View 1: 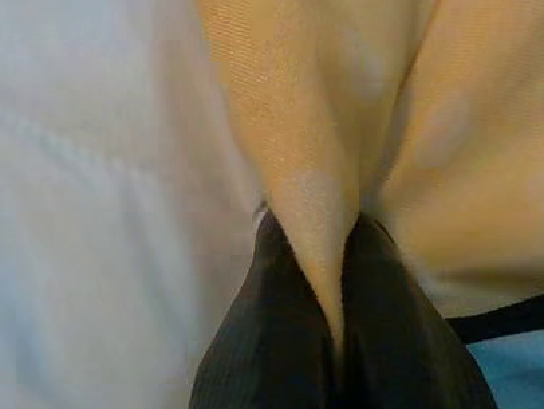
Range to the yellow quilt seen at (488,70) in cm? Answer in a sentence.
It's roughly 8.3 cm from the lens.
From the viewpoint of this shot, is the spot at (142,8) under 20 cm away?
yes
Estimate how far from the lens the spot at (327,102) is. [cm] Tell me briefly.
Close to 6.9 cm.
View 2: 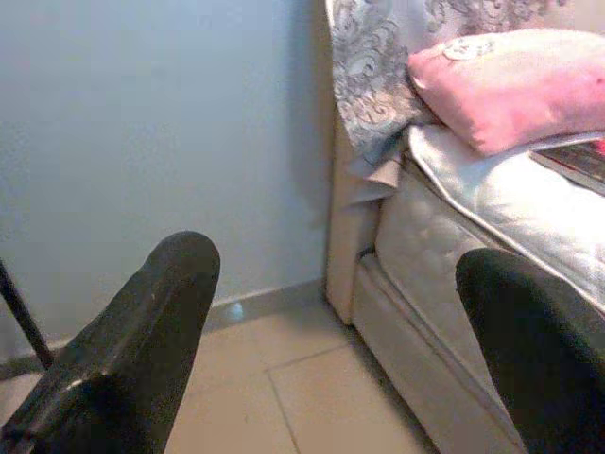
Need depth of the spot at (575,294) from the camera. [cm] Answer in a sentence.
That's 7.2 cm.
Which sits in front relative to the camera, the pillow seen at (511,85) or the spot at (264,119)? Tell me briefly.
The pillow seen at (511,85), I think.
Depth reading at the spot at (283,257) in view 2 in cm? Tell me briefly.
Around 102.6 cm.
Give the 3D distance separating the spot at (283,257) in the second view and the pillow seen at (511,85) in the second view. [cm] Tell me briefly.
Around 64.7 cm.
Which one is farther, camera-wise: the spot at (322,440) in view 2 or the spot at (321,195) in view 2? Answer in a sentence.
The spot at (321,195) in view 2 is further away.
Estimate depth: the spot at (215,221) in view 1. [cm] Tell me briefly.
Close to 9.4 cm.
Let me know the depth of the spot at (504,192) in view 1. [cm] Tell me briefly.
8.4 cm from the camera.
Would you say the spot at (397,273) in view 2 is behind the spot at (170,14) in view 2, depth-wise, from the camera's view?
yes
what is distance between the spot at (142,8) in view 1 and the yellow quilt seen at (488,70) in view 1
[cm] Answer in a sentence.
I'd say 6.1 cm.
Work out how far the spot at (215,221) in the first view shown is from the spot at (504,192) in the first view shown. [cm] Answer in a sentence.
They're about 4.7 cm apart.
